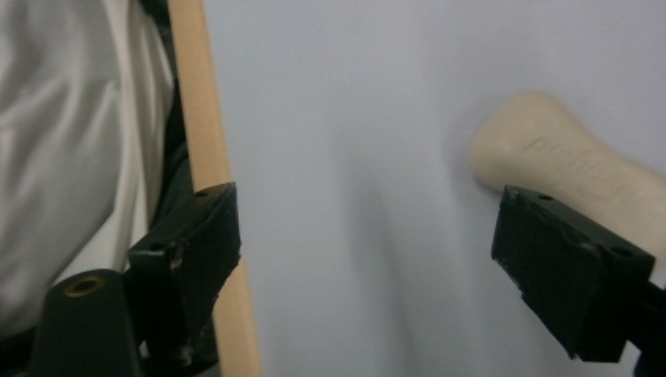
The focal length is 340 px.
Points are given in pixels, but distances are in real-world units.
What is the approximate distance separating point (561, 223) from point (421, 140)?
121mm

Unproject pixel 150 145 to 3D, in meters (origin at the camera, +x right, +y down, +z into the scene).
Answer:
(-0.134, -0.032, 0.251)

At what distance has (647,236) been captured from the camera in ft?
0.445

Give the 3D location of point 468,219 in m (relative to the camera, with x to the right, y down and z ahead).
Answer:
(0.070, 0.016, 0.176)

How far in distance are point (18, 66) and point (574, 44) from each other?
1.158 feet

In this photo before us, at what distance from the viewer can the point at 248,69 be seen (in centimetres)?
20.7

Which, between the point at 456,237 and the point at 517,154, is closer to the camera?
the point at 517,154

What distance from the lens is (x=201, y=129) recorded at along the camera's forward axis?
207mm

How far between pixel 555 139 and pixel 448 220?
61 millimetres

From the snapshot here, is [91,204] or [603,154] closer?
[603,154]

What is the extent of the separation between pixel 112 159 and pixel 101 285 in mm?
223

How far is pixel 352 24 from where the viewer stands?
20.1 centimetres

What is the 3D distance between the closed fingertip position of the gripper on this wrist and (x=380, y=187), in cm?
7.5

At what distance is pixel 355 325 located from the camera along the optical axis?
0.177 m

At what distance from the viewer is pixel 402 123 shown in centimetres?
18.8

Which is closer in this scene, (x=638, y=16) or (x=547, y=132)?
(x=547, y=132)

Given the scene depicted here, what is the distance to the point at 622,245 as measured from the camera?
0.061 m

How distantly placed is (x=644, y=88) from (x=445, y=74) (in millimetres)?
99

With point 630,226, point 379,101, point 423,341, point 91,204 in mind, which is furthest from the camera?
point 91,204

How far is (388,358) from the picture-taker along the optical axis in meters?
0.172

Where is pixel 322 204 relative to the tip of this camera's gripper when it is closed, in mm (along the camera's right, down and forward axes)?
(-14, 3, 76)

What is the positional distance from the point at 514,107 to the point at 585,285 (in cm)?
11.7

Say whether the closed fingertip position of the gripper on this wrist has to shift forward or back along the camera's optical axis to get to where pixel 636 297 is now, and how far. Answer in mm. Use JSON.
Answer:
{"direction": "back", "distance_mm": 54}

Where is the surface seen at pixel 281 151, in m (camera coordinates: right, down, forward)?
(-0.029, -0.021, 0.196)

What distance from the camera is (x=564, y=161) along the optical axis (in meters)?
0.144

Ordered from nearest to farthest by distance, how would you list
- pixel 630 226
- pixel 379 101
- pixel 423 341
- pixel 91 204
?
pixel 630 226 → pixel 423 341 → pixel 379 101 → pixel 91 204

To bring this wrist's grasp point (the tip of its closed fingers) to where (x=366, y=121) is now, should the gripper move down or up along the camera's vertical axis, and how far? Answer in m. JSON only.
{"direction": "up", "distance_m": 0.044}
